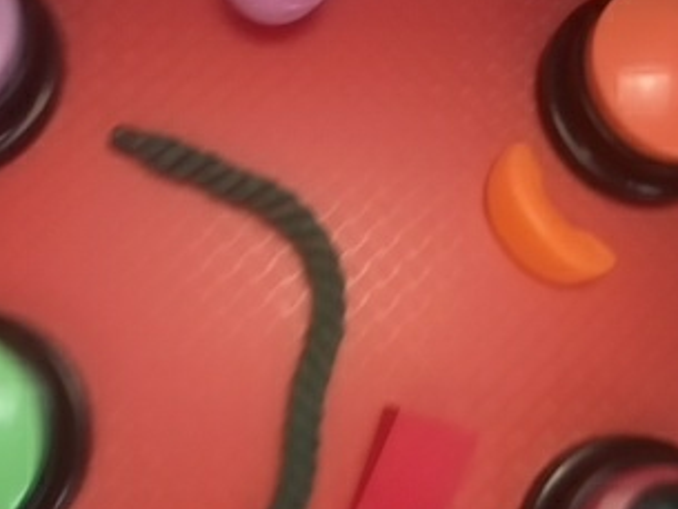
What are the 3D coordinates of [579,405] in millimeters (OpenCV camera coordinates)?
(91, 57, 273)

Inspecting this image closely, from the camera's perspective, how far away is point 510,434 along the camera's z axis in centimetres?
26.8

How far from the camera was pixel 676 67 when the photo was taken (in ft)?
0.87

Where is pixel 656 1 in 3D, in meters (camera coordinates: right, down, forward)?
(0.117, -0.094, 0.273)

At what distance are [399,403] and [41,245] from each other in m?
0.14

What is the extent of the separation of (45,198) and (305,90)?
4.07 inches

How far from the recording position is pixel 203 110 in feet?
0.91

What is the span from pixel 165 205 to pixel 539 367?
0.496 ft

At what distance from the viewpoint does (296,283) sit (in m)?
0.27

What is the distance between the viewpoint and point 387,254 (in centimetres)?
27.5

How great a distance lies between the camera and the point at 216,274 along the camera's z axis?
0.873ft

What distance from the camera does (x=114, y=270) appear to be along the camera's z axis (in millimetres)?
262

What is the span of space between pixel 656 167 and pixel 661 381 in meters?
0.08

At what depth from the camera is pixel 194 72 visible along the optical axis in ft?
0.92

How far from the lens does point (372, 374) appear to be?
26.6 cm

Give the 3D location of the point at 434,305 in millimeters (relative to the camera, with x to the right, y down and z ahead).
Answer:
(36, 19, 274)

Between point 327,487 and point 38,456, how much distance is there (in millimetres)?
98

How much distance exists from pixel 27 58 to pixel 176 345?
11.1 cm
